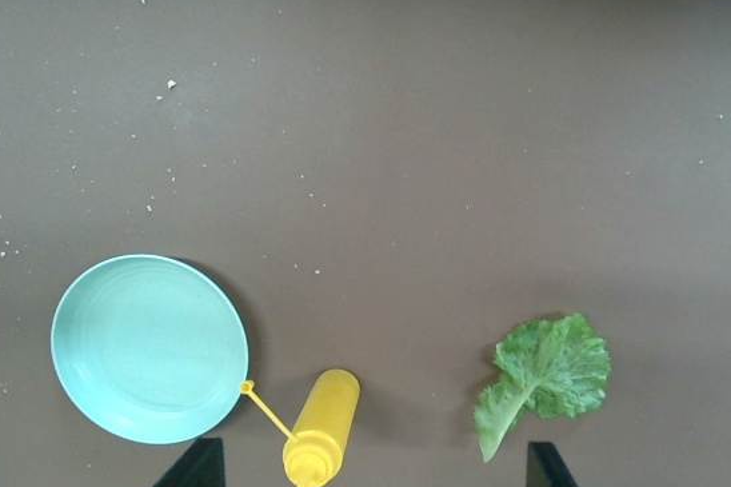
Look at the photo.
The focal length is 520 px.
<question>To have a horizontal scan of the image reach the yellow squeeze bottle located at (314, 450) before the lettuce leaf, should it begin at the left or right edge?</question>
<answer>left</answer>
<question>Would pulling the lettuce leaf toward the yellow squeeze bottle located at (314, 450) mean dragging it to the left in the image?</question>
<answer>yes</answer>
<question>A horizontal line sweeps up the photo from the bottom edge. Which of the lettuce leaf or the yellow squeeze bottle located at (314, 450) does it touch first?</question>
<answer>the yellow squeeze bottle</answer>
